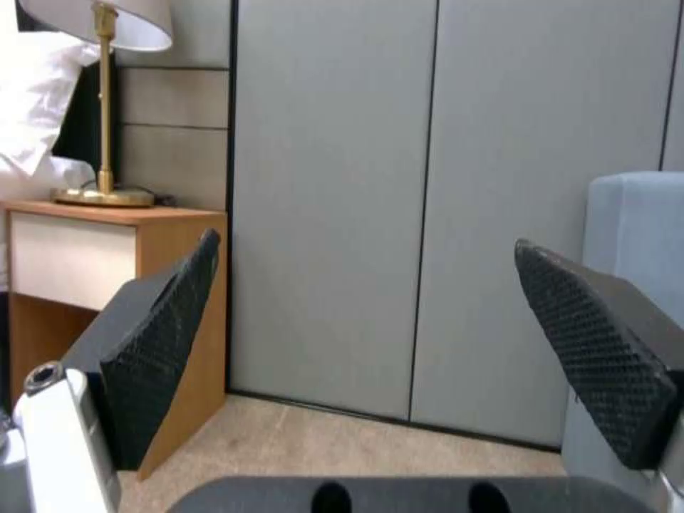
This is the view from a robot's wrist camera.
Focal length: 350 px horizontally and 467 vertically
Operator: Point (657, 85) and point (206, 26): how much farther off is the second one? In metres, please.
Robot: 0.159
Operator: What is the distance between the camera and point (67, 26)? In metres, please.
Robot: 0.854
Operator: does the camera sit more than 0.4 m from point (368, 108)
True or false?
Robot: true
